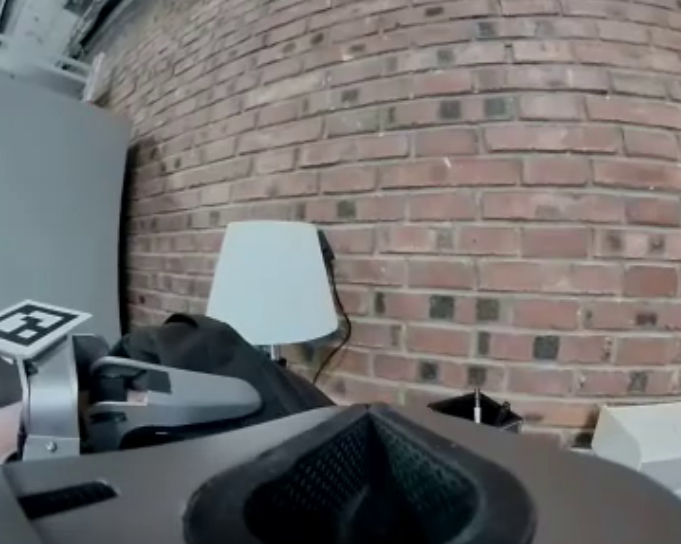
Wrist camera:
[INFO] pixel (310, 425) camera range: 8.9 cm.
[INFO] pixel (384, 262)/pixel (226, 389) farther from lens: Pixel (384, 262).
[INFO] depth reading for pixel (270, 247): 40.1 cm.
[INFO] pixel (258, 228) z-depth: 40.0 cm.
